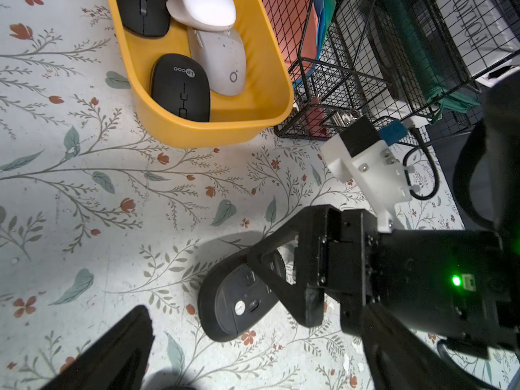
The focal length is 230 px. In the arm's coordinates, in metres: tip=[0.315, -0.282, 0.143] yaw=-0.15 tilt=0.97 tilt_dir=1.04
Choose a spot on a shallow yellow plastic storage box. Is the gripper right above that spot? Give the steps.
Shallow yellow plastic storage box: at (281, 88)
Spot straight below the gripper: (185, 302)
Offset right in the image ~ 0.065 m
Offset up in the image ~ 0.198 m
Image right, in the arm's axes = (cos(yaw), sin(yaw)) = (cos(-0.15), sin(-0.15)) = (0.989, -0.149)
Image up, in the arm's axes = (-sin(yaw), cos(yaw)) = (0.149, 0.989)
Move = offset right * image right + offset up * image up = 0.065 * (0.989, -0.149) + 0.198 * (0.149, 0.989) = (0.094, 0.186) m
Goal = tip + move = (0.315, -0.282) + (0.094, 0.186) = (0.409, -0.096) m
Length of the move = sqrt(0.094**2 + 0.186**2) = 0.208 m
Lined up (within 0.02 m)? 0.208 >= 0.02, so no
